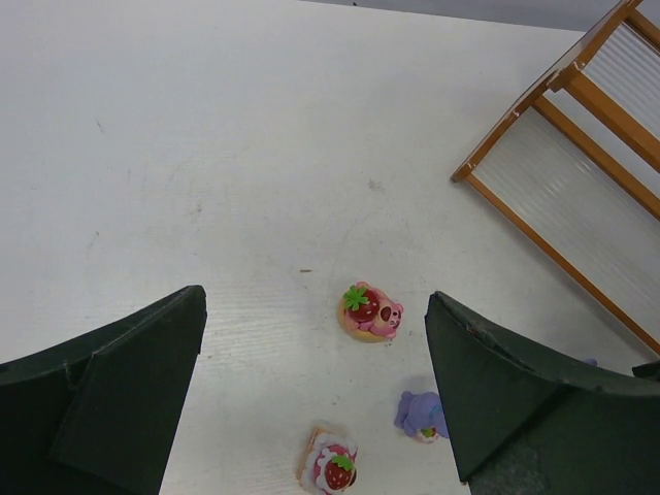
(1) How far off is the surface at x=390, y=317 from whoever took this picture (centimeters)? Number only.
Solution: 38.5
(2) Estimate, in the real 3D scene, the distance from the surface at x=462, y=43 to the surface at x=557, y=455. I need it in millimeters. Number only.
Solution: 600
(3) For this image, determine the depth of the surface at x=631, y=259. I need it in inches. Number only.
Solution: 20.1
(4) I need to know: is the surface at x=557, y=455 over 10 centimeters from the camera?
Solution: nope
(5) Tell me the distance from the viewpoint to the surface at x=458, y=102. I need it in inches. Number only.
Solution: 20.5
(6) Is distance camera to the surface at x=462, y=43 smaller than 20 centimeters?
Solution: nope
